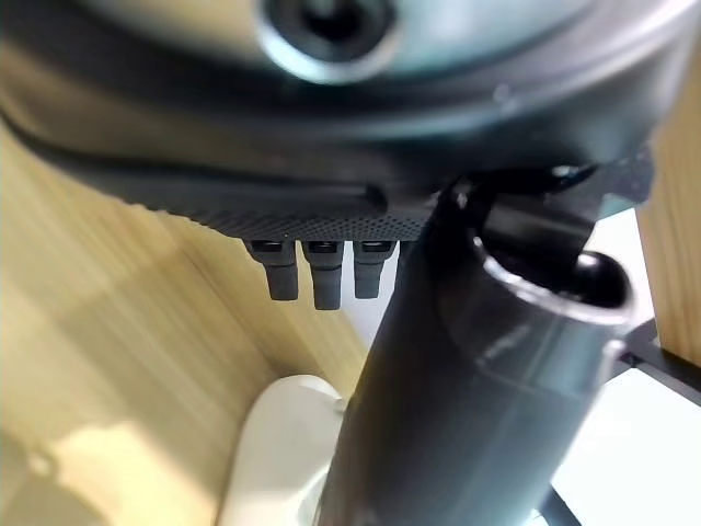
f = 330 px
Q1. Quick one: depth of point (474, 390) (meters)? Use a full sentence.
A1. Point (474, 390) lies at roughly 0.062 m from the camera.

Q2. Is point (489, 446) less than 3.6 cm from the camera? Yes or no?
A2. No

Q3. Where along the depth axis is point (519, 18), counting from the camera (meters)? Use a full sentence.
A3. The distance from the camera to point (519, 18) is 0.043 m.

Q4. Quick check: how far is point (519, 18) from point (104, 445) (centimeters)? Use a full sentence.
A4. Point (104, 445) lies at a distance from point (519, 18) of about 19.2 cm.

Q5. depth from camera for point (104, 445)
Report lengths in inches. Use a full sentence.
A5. From the viewpoint of this photo, point (104, 445) is 5.5 in away.

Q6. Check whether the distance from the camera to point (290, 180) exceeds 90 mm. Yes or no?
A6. No

